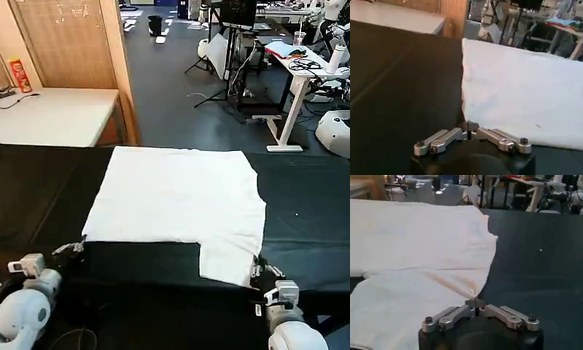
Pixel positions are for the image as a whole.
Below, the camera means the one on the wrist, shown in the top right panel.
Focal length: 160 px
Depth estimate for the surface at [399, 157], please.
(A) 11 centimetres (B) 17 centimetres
B
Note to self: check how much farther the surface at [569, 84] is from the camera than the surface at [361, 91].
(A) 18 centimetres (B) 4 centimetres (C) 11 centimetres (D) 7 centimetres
A
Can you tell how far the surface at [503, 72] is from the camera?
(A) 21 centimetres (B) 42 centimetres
B
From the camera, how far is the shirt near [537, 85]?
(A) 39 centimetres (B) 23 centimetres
A
